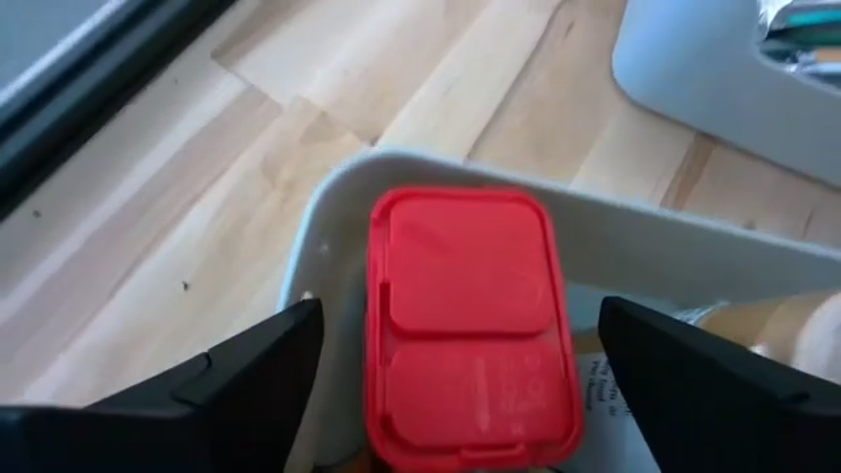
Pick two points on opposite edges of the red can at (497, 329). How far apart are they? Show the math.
True span ~ 4.7 cm
Edges: (364, 329), (569, 329)
Span in pixels = 569 - 364 = 205 px
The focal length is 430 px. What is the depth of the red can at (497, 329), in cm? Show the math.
Distance = focal length * true span / span in pixels = 430 * 4.7 / 205 = 9.9 cm
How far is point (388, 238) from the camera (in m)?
0.102
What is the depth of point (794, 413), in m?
0.057
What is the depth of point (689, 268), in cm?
14.3
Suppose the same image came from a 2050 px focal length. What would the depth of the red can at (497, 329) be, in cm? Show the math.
Distance = focal length * true span / span in pixels = 2050 * 4.7 / 205 = 47.0 cm
